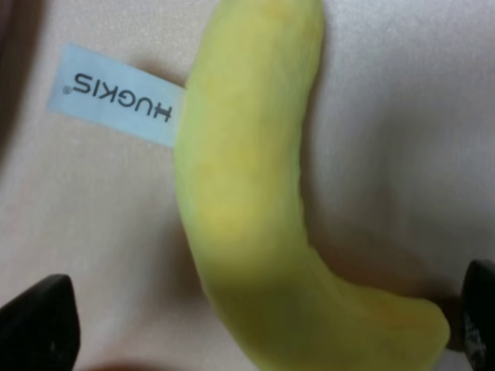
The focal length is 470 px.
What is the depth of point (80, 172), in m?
0.185
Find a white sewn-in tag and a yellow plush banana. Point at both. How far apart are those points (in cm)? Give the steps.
White sewn-in tag: pixel (98, 89), depth ≈ 14.3 cm
Yellow plush banana: pixel (296, 317), depth ≈ 15.9 cm
Difference across the image ≈ 9.6 cm
Depth difference = 15.9 - 14.3 = 1.6 cm
Total distance = sqrt(difference across the image^2 + depth difference^2) = sqrt(9.6^2 + 1.6^2) = 9.7 cm
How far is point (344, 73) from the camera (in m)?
0.191
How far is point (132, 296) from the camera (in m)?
0.199
